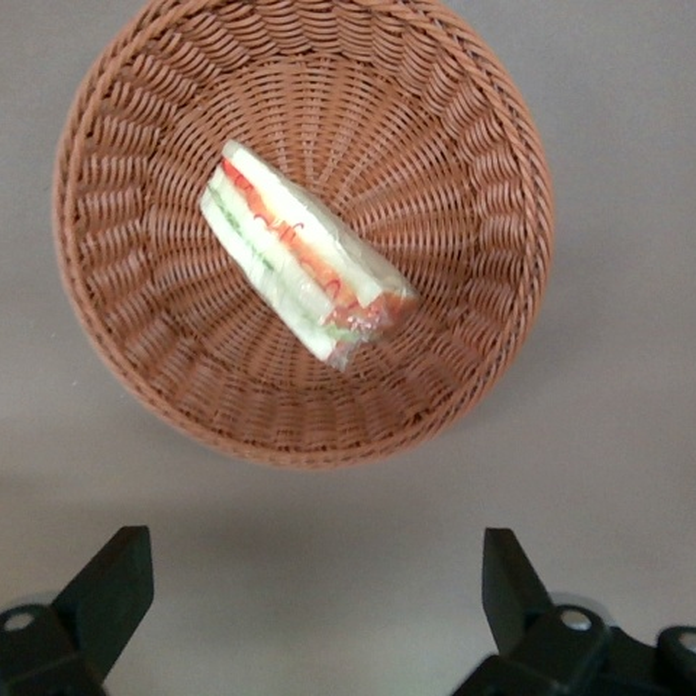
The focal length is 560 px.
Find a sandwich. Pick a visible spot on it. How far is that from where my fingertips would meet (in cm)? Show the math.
Where the fingertips would meet: pixel (321, 535), depth ≈ 16.3 cm
Sandwich: pixel (300, 274), depth ≈ 28.0 cm
Forward = object depth - fingertip depth = 28.0 - 16.3 = 11.7 cm
Right of the fingertips ≈ -1.9 cm
Down from the fingertips ≈ -9.3 cm
Total distance = sqrt(forward^2 + right^2 + down^2) = sqrt(11.7^2 + (-1.9)^2 + (-9.3)^2) = 15.1 cm
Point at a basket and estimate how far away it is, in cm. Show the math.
Location: (126, 187)
Opposite edges: (55, 234), (551, 234)
Size in the image = 551 - 55 = 496 px
Physical size ≈ 28.8 cm
Distance from the camera = focal length * physical size / size in the image = 560 * 28.8 / 496 = 32.5 cm
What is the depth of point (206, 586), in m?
0.476
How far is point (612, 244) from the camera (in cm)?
37.7
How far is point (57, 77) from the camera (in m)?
0.350
